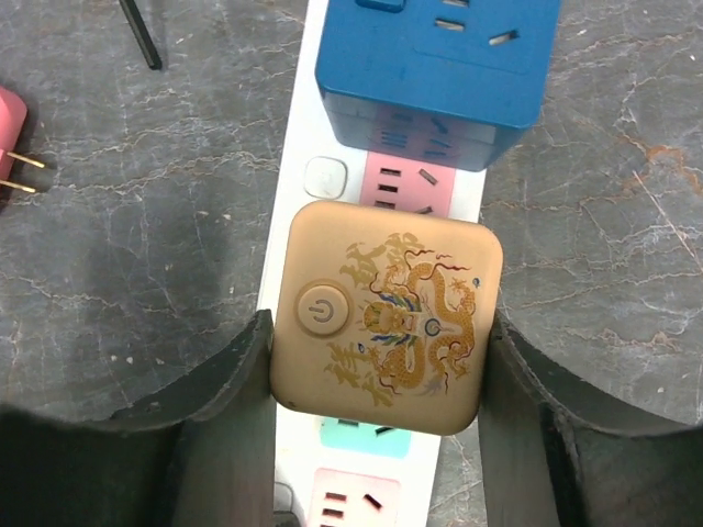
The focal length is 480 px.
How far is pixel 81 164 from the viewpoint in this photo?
0.22 metres

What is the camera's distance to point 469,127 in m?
0.13

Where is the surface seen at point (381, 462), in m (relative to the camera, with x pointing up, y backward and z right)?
(-0.076, -0.179, 0.012)

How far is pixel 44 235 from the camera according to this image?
0.22m

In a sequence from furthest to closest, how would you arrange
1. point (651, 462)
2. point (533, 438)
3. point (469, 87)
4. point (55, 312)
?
point (55, 312)
point (469, 87)
point (533, 438)
point (651, 462)

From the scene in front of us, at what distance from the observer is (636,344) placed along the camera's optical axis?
20.0cm

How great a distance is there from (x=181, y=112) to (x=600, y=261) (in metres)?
0.20

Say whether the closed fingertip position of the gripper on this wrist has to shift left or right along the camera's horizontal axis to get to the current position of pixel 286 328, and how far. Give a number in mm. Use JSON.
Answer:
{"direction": "left", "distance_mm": 27}

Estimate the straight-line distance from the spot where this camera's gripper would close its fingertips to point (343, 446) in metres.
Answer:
0.06

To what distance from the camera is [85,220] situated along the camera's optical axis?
0.22 meters

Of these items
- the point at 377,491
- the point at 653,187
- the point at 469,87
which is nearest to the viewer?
the point at 469,87

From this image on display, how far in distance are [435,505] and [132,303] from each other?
16.2 centimetres

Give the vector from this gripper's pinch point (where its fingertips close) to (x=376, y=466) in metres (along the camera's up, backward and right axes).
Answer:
(-0.060, -0.030, -0.001)

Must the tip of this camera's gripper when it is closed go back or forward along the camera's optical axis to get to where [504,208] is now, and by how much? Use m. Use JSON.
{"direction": "forward", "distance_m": 0.056}

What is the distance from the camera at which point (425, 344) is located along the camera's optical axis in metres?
0.12

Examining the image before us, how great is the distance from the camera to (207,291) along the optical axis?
0.22 metres

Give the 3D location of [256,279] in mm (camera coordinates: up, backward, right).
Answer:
(-7, -214, -41)

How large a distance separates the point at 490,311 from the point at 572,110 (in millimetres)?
132

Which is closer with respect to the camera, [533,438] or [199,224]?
[533,438]

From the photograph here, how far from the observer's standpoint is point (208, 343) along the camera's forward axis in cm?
21.6

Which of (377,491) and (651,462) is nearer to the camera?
(651,462)

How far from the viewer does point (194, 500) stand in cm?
6.7

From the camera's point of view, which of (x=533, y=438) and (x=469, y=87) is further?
(x=469, y=87)

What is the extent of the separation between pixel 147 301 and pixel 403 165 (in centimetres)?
12.9

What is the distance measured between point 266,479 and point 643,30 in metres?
0.23

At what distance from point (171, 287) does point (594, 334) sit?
0.619 feet

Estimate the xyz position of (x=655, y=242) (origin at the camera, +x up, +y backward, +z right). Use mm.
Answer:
(9, -199, 135)
